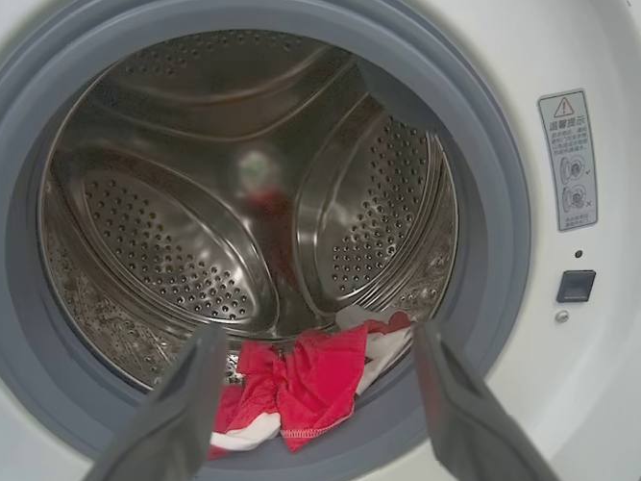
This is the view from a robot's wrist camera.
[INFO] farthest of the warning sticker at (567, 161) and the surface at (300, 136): surface at (300, 136)
